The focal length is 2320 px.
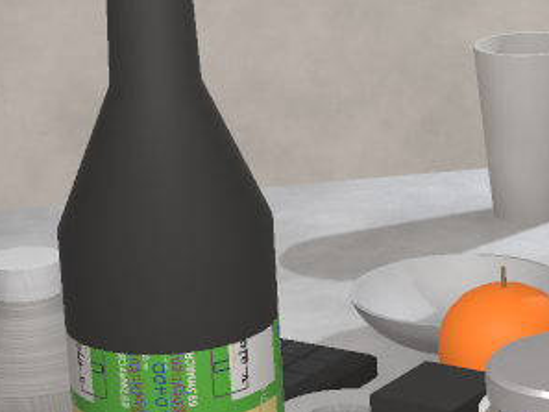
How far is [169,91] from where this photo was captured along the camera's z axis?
798 mm

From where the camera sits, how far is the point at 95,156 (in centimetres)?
80.7

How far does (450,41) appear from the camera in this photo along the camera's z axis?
157.5 centimetres

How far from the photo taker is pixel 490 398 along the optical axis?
0.922m

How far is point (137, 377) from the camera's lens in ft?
2.643

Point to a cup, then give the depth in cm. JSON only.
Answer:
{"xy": [527, 121], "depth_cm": 139.5}
